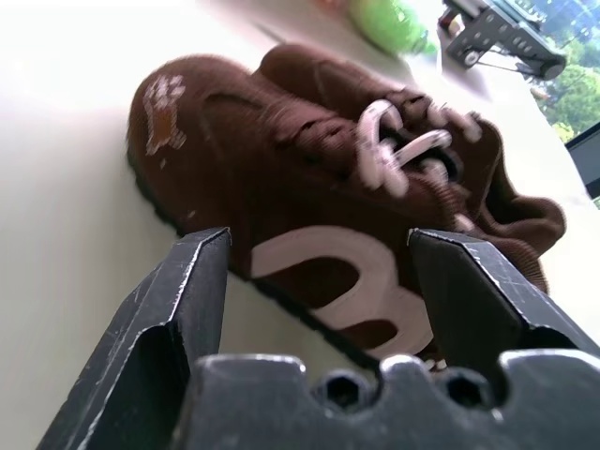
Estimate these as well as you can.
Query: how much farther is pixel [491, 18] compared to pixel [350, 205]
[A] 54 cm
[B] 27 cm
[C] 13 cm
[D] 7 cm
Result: B
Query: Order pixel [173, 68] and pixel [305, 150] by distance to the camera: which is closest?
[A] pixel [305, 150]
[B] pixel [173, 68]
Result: A
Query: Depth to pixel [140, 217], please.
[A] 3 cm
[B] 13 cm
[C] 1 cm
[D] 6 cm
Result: B
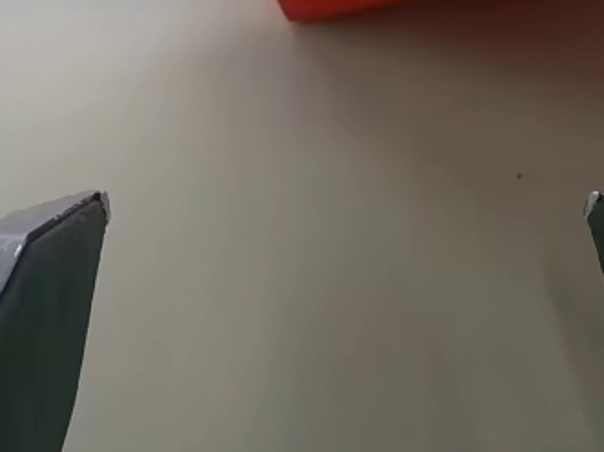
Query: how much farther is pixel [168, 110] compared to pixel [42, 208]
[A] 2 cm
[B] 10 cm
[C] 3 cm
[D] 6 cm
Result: B
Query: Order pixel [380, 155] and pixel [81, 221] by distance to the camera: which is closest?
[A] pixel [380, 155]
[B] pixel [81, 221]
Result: B
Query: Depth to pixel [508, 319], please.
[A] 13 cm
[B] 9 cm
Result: A
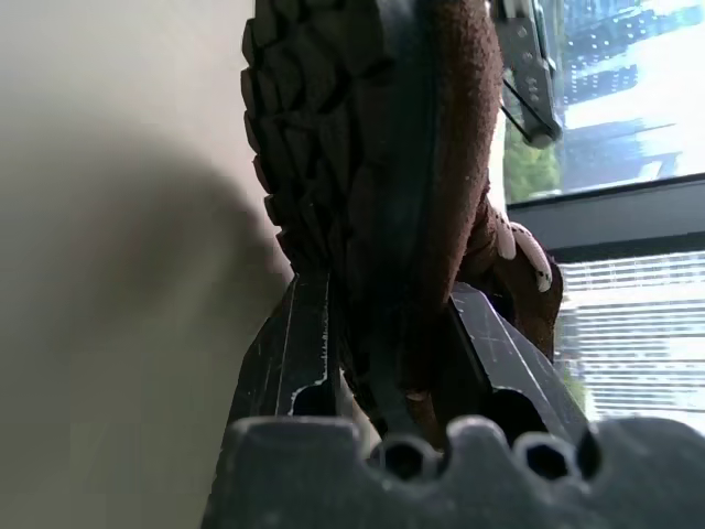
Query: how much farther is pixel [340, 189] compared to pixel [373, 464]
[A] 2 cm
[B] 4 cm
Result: A
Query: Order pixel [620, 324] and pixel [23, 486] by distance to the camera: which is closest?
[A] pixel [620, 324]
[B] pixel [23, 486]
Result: B
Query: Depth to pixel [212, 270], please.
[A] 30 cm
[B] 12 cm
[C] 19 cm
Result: B
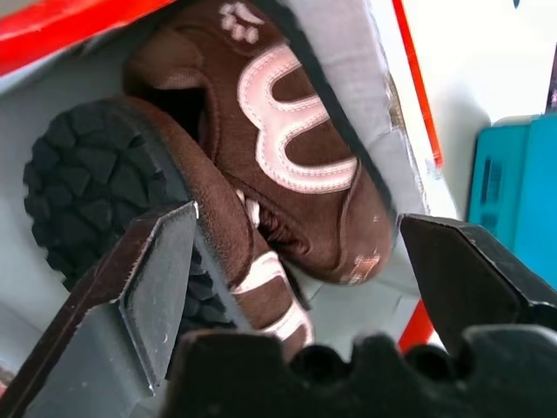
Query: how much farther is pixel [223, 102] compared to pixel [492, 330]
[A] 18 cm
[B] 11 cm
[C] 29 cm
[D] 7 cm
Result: D
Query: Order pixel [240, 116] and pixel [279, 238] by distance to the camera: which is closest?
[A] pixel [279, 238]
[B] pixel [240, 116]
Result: B
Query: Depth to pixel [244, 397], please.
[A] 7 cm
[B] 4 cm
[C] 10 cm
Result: B
